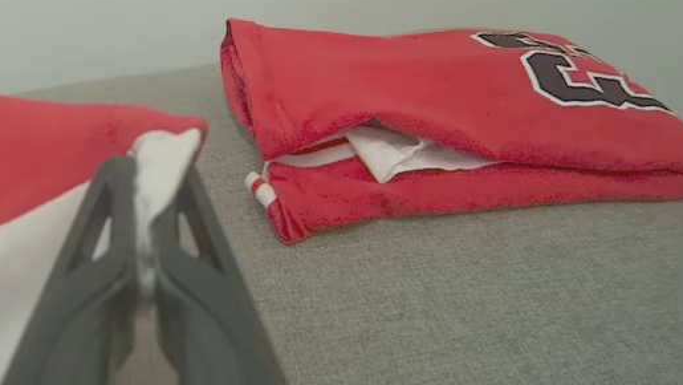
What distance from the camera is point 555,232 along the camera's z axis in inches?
11.60

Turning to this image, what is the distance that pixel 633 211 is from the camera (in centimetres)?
31.1

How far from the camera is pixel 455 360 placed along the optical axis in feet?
0.78

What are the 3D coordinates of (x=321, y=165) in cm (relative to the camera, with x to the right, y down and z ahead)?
(-1.0, -1.3, 29.5)

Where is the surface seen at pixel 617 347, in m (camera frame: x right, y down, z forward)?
(0.089, 0.051, 0.249)

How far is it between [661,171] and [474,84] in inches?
3.36

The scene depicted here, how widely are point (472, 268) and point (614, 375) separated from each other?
0.189 feet

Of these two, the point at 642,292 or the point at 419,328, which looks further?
the point at 642,292

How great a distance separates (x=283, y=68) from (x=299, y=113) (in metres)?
0.04

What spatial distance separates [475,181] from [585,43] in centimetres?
44.9

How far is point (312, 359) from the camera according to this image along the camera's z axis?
229 mm

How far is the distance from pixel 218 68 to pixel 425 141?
18.0 centimetres

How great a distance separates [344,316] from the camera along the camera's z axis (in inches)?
9.67

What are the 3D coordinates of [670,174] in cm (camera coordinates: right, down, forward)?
(13.7, -0.9, 32.1)

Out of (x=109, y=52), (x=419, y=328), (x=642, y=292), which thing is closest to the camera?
(x=419, y=328)

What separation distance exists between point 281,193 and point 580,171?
0.435 ft

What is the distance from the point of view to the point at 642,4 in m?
0.69

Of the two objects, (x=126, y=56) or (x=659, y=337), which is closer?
(x=659, y=337)

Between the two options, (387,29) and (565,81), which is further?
(387,29)

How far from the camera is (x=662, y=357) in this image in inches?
9.76

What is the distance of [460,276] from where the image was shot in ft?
0.88

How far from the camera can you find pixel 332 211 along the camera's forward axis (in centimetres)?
27.5

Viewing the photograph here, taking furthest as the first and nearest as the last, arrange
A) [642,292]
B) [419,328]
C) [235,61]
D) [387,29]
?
[387,29] > [235,61] > [642,292] > [419,328]
